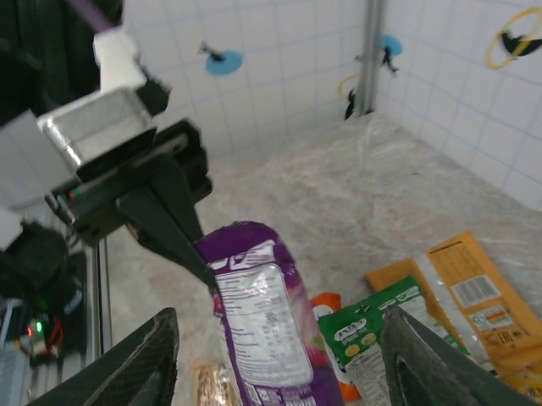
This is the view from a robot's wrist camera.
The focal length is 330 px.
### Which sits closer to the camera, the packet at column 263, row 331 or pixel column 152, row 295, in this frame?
packet at column 263, row 331

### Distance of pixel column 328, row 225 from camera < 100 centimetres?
Yes.

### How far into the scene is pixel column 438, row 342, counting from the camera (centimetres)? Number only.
7.0

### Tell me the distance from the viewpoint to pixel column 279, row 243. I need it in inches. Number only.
6.5

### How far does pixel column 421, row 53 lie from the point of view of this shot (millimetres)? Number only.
707

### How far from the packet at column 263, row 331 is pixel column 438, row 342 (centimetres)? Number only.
10.8

